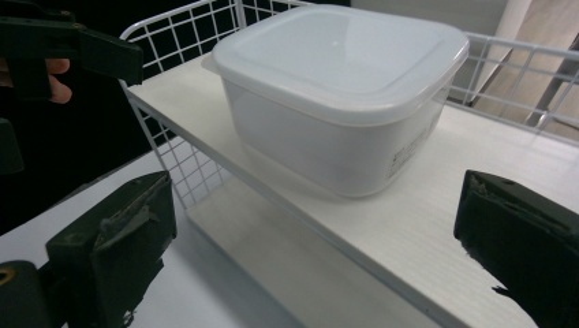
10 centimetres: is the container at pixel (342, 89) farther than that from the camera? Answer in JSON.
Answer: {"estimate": true}
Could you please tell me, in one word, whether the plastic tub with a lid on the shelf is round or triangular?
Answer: Rectangular
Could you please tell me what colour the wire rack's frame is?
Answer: The wire rack's frame is white.
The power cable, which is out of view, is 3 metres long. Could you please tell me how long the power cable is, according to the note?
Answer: 3 metres
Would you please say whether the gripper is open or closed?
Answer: The gripper is open.
